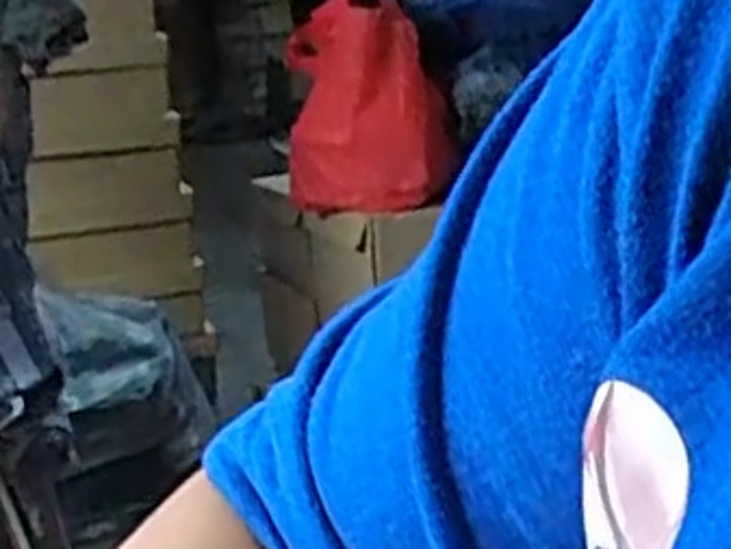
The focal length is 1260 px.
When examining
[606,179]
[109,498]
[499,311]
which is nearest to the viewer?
[606,179]

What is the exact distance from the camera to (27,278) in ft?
3.414

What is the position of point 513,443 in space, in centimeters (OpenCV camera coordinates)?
(2.9, 3.3, 24.8)

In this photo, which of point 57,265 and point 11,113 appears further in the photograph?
point 57,265

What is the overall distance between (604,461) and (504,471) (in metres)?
0.054

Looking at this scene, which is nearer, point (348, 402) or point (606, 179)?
point (606, 179)

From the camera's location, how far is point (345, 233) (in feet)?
3.669

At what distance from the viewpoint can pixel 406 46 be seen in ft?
3.663

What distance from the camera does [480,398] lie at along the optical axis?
0.254m

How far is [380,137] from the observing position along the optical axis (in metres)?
1.113

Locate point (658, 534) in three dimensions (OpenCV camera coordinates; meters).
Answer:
(0.044, 0.040, 0.190)

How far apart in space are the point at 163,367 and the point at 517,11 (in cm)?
77.2

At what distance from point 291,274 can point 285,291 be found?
18 millimetres

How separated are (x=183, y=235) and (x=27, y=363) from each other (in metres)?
1.006

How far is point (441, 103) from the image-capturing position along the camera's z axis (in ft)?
3.827

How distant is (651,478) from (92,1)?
1.666 meters

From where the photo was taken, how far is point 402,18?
1.114m

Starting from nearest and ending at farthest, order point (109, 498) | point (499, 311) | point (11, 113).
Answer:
point (499, 311), point (11, 113), point (109, 498)

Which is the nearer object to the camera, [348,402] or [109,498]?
[348,402]

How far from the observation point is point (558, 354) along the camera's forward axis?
235 millimetres

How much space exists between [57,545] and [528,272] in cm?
106.7

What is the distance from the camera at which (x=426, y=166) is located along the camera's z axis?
3.772 ft

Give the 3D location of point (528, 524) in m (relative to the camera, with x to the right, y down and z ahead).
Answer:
(0.033, 0.050, 0.254)
